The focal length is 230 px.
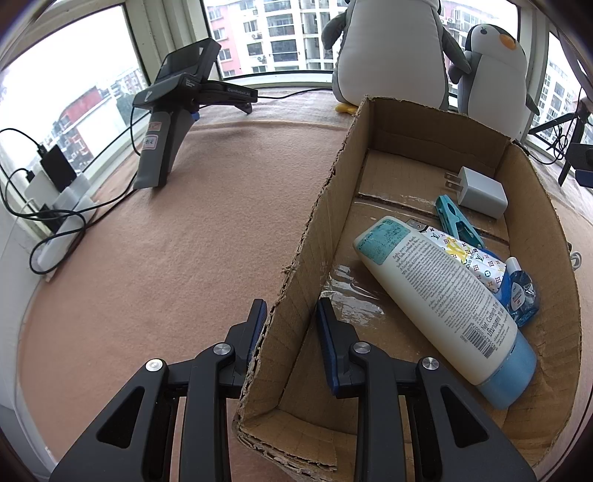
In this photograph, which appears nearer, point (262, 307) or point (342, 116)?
point (262, 307)

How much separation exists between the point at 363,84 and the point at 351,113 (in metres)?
0.049

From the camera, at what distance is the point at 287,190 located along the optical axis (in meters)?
0.195

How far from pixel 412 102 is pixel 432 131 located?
0.036 metres

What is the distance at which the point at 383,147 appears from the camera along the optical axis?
207 millimetres

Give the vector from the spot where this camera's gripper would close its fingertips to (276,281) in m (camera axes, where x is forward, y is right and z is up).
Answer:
(0.017, -0.010, 0.012)

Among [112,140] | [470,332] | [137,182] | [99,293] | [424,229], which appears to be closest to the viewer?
[470,332]

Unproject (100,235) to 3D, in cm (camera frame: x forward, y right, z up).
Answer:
(20.0, -22.6, 1.3)

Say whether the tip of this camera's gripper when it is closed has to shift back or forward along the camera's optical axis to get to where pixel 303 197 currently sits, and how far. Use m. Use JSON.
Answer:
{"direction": "forward", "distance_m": 0.058}

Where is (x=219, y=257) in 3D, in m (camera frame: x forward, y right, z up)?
(0.164, -0.053, -0.008)

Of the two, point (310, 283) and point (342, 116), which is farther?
point (342, 116)

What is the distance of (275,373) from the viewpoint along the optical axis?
8.0 cm

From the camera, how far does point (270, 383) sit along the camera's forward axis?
77 millimetres

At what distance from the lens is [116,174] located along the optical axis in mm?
276

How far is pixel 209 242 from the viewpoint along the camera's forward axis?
173mm

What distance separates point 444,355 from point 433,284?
39 mm

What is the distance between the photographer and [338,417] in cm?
9.3

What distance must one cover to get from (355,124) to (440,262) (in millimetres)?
106

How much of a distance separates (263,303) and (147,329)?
0.331ft

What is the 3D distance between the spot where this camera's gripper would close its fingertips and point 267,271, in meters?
0.033

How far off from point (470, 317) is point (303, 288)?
0.086 m

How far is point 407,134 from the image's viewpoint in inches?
7.30

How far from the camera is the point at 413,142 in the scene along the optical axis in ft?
0.617

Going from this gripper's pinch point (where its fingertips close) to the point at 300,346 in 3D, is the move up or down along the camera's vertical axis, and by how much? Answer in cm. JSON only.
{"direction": "down", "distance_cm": 1.9}

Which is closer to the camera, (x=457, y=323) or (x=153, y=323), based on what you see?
(x=457, y=323)

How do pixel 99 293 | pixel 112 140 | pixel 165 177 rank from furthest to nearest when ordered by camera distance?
pixel 112 140 > pixel 165 177 > pixel 99 293

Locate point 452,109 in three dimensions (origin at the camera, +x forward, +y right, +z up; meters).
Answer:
(0.281, 0.292, 0.247)
